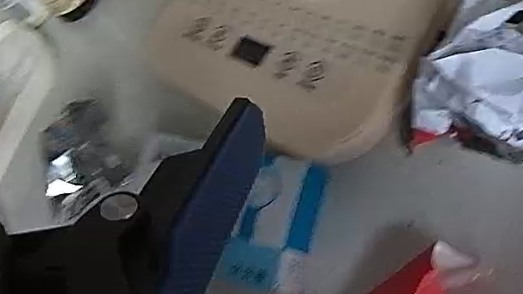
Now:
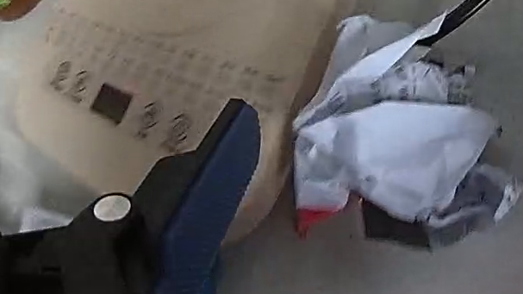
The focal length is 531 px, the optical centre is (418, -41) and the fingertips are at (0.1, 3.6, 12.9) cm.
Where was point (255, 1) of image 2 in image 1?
out of view
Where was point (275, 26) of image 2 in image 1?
[399, 1]
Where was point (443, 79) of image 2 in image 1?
out of view
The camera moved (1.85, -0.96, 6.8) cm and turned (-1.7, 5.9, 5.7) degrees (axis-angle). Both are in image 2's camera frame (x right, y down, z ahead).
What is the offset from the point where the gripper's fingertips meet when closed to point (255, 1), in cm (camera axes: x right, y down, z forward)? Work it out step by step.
Same point in image 1: out of view, so can't triangulate
Estimated depth ≈ 19.7 cm
Right of the camera ≈ -6.3 cm
Down from the camera ≈ 1.6 cm
From the fingertips = (right, down, depth) - fingertips = (-6.3, 1.6, 19.7) - (0.1, 3.6, 12.9) = (-6.4, -2.0, 6.8) cm
Between the fingers? no
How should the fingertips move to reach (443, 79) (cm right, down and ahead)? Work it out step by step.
Same point in image 1: out of view, so can't triangulate
Estimated depth ≈ 14.3 cm
Right of the camera = (x - centre x) × depth / focal length = (443 - 418) × 14.3 / 531 = 0.7 cm
Down from the camera = (y - centre y) × depth / focal length = (79 - (-41)) × 14.3 / 531 = 3.2 cm
From the fingertips = (right, down, depth) - fingertips = (0.7, 3.2, 14.3) - (0.1, 3.6, 12.9) = (0.6, -0.4, 1.4) cm
Between the fingers? maybe
